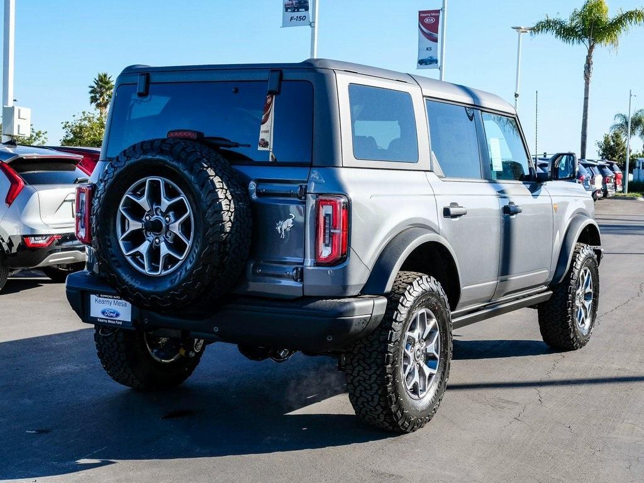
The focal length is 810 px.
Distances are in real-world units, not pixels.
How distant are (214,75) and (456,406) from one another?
8.34 ft

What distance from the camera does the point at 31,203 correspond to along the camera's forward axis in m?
9.02

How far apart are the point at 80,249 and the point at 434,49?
17963 millimetres

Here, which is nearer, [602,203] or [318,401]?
[318,401]

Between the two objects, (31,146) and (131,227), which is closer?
(131,227)

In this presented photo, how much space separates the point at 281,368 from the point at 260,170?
7.33 feet

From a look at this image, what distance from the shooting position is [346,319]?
4082mm

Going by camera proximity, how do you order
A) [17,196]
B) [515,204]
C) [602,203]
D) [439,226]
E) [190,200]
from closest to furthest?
1. [190,200]
2. [439,226]
3. [515,204]
4. [17,196]
5. [602,203]

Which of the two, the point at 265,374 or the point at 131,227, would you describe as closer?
the point at 131,227

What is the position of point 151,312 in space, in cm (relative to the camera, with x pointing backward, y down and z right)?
(-449, 39, -95)

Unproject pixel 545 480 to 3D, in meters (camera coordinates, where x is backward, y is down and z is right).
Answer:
(-3.90, 1.16, 1.08)

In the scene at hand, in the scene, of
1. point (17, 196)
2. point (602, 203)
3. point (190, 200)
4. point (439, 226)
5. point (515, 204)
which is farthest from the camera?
point (602, 203)

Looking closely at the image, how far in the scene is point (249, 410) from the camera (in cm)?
499

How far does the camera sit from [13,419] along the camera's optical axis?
471 cm

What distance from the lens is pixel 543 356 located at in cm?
665

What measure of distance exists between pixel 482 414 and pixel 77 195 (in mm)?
2819

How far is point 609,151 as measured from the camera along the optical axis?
7712 cm

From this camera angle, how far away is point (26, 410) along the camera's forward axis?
4883 mm

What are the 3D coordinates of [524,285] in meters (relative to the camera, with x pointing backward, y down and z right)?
(-6.12, 0.34, 1.54)

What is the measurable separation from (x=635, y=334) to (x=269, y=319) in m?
4.66

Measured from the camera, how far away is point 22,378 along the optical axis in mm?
5633

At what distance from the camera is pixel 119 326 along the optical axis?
461 cm

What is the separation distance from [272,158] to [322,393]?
184 cm
